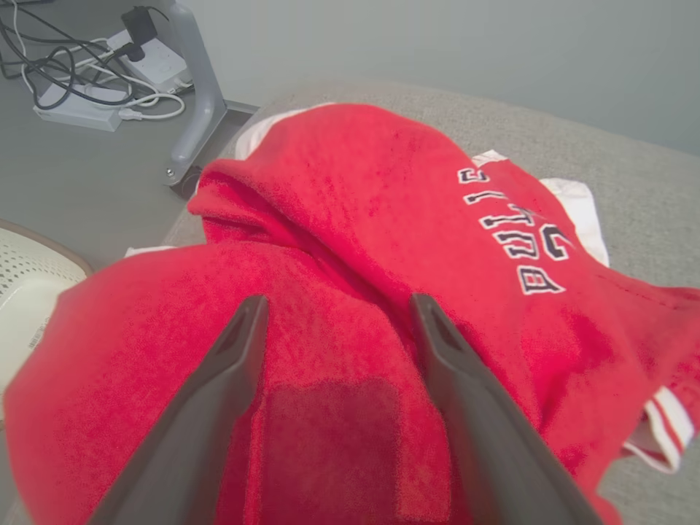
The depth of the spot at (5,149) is 70.7 cm.
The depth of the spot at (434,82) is 51.1 cm.
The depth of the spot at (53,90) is 77.0 cm.
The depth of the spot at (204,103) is 65.4 cm.
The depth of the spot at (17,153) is 70.3 cm.
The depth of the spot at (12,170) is 68.5 cm.
